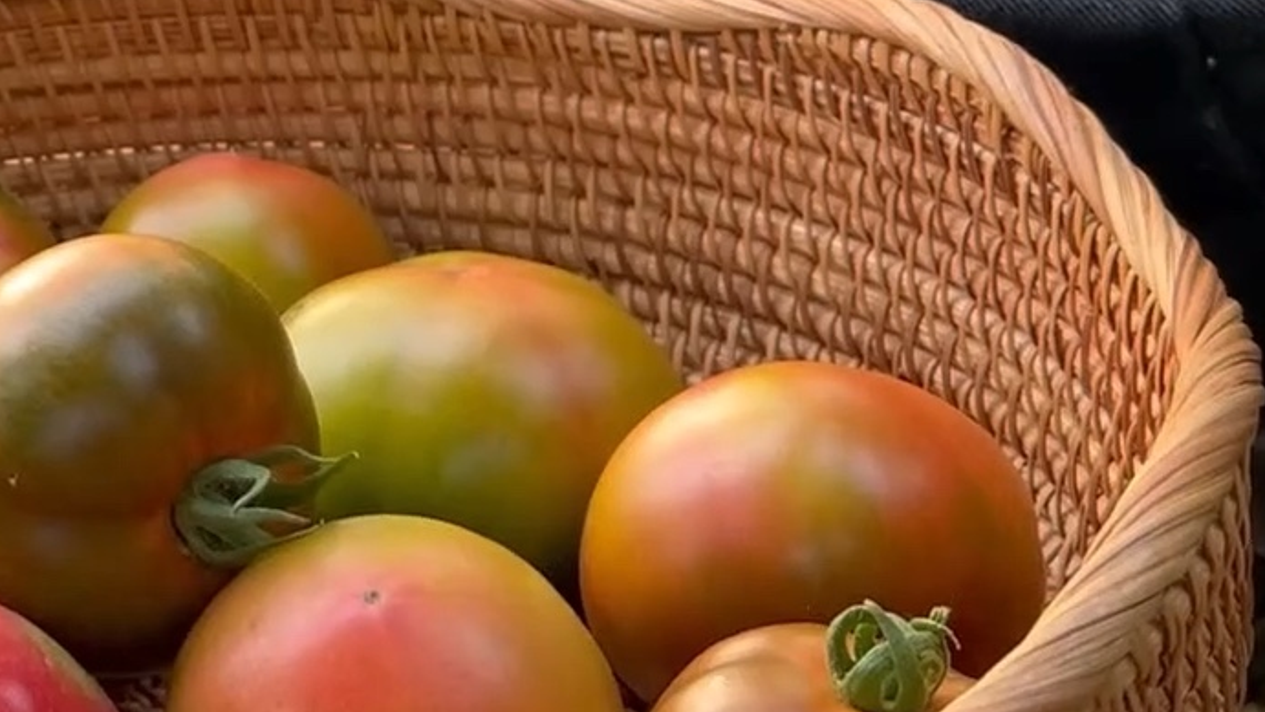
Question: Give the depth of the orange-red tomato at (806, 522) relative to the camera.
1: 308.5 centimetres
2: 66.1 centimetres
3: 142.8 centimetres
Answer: 2

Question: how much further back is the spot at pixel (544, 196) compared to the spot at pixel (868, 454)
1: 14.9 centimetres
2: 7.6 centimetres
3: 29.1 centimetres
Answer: 1

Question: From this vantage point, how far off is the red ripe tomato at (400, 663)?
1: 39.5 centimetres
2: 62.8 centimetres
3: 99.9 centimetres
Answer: 2

